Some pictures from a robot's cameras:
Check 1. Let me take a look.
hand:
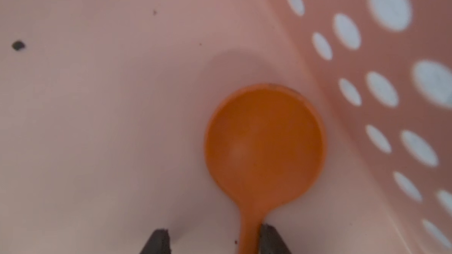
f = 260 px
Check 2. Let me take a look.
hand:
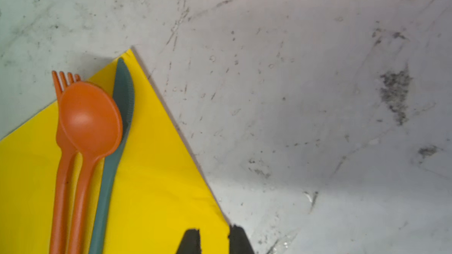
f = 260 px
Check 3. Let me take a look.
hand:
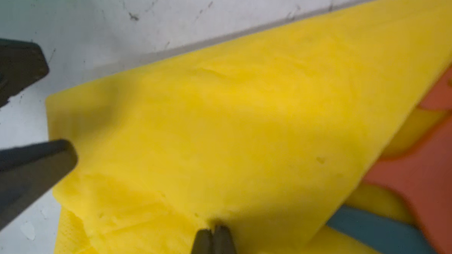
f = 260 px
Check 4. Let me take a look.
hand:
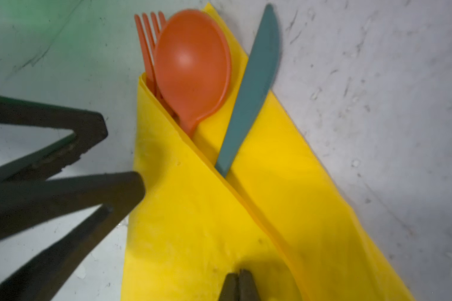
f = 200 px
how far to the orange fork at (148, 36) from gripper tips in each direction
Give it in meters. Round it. Left by 0.05m, then up by 0.10m, then forward by 0.07m.
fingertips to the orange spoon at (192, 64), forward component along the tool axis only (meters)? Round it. 0.04m.
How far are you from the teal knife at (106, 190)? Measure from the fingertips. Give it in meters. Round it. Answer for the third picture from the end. 0.09m.
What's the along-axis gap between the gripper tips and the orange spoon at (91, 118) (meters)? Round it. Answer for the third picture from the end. 0.07m.
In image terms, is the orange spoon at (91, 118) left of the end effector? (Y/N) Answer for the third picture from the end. Y.
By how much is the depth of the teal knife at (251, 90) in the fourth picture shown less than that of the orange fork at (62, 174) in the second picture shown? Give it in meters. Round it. 0.07m.
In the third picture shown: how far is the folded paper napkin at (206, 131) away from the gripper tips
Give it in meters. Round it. 0.04m.
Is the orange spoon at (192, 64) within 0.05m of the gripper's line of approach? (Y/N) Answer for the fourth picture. N.
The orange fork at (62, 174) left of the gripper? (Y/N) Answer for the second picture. Y.
